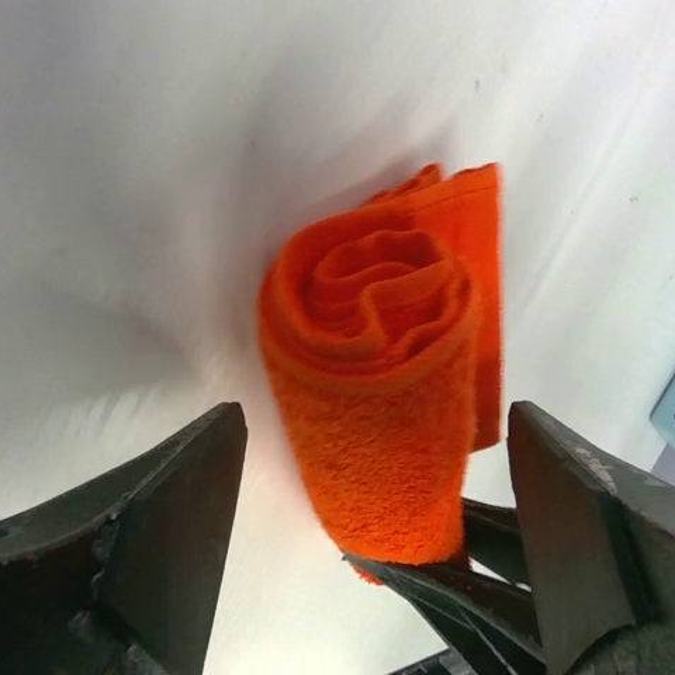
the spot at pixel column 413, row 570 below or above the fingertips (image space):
Below.
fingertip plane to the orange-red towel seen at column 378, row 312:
1.0 cm.
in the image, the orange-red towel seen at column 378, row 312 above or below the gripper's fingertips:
Above.
